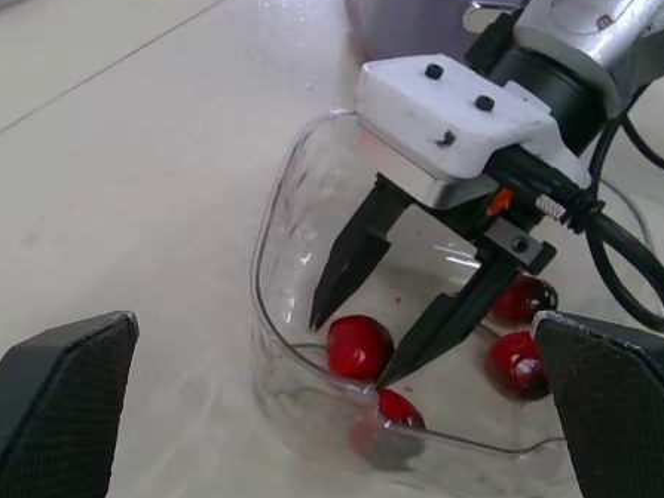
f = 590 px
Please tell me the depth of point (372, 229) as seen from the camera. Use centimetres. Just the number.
25.6
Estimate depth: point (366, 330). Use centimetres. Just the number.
24.8
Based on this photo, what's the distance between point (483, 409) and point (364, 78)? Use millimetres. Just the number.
159
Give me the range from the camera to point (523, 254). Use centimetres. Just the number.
20.8
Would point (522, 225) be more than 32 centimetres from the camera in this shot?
no
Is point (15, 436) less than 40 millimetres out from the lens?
no
